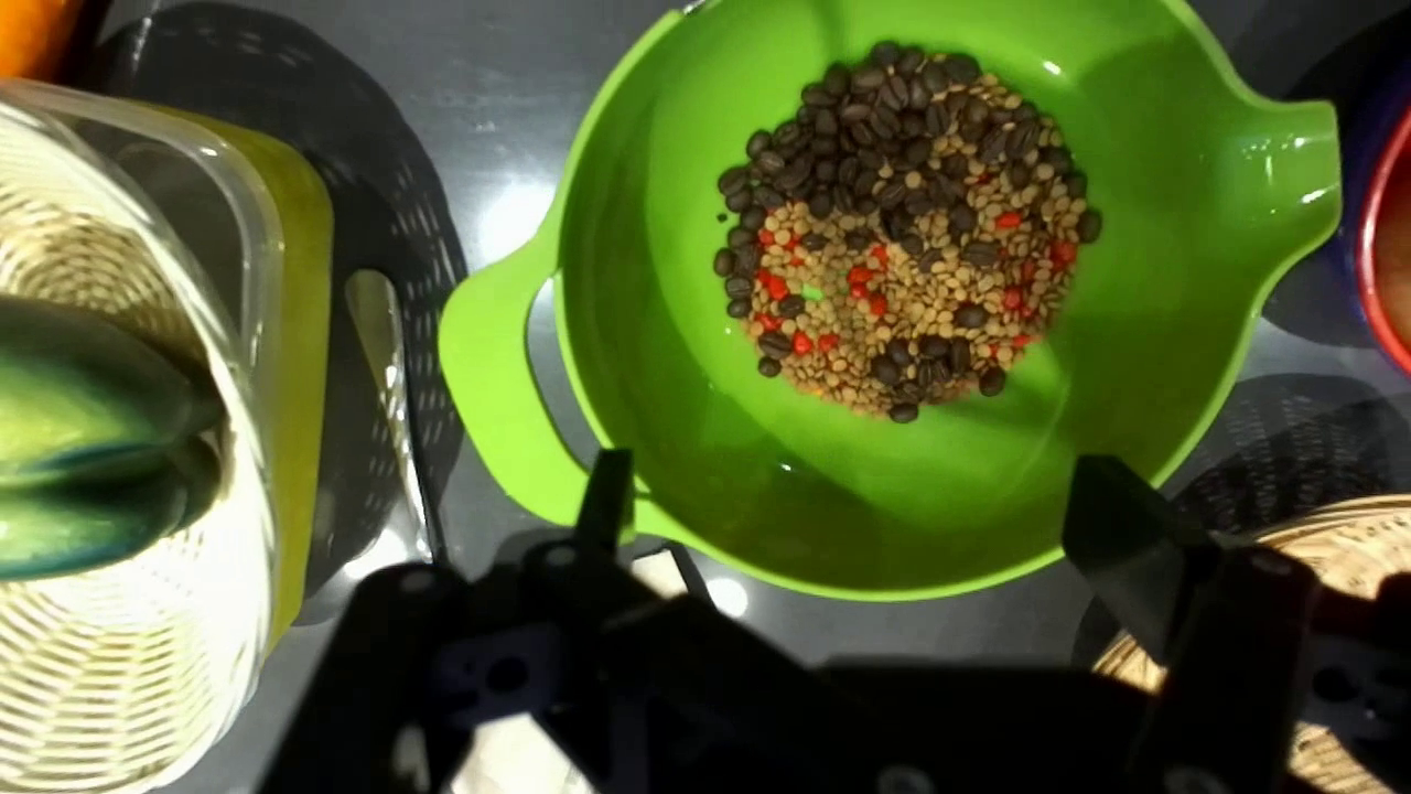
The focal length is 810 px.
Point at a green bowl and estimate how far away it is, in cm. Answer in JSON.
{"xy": [660, 265], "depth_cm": 28.3}
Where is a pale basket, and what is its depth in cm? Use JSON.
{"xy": [120, 685], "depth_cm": 29.4}
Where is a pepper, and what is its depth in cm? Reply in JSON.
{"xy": [94, 430], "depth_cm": 21.0}
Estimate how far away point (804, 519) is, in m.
0.275
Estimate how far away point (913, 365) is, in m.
0.295
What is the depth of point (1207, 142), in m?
0.209
